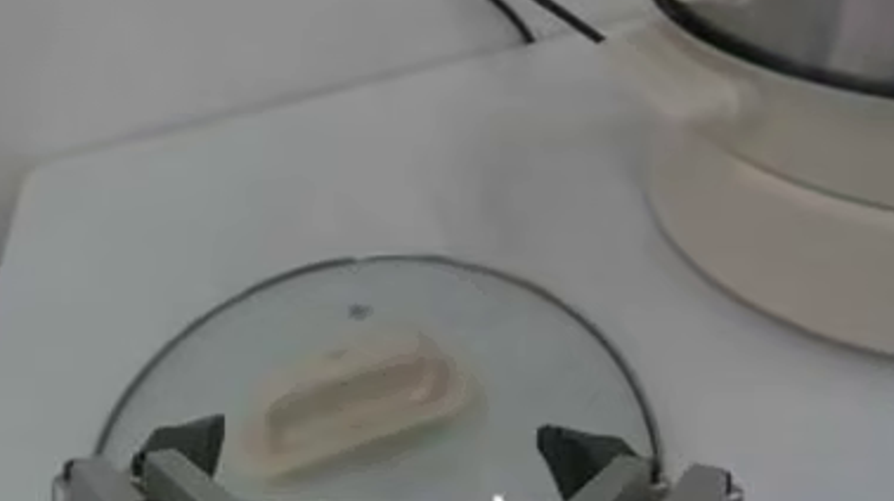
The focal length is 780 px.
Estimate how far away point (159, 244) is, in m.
0.553
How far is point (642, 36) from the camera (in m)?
0.400
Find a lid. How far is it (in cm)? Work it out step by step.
Position in the image: (471, 362)
Edge pixels: (135, 380), (635, 380)
Size in pixels = 635 - 135 = 500 px
True size ≈ 27.1 cm
Distance from the camera = focal length · true size / size in pixels = 780 · 27.1 / 500 = 42.3 cm
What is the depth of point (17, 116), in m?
0.642
